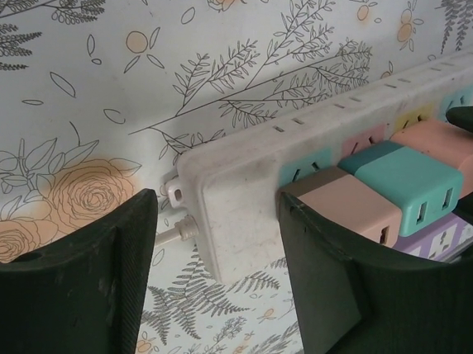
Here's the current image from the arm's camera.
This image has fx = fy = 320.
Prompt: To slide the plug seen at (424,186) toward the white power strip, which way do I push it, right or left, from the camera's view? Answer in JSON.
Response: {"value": "left"}

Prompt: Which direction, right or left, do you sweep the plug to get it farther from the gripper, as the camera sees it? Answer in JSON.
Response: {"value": "right"}

